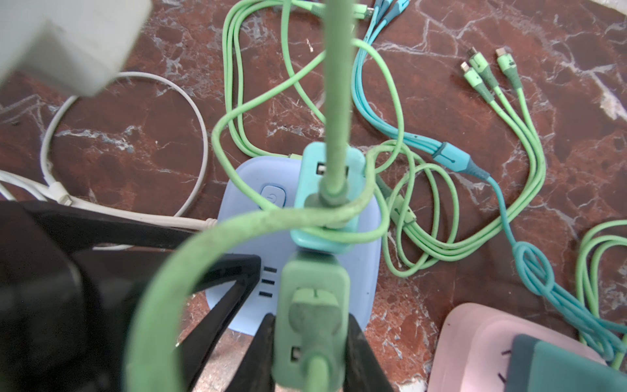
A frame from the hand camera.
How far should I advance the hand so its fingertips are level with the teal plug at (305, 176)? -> Roughly 0.8in ahead of the tips.
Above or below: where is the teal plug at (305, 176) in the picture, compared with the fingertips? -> The teal plug at (305, 176) appears above the fingertips in the picture.
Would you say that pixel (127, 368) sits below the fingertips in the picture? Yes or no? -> Yes.
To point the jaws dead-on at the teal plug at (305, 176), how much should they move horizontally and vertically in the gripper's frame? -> Shift 0.1in right and 2.2in up.
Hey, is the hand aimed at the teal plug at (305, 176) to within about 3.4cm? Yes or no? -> No.
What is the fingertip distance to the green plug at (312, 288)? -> It measures 1.0in.
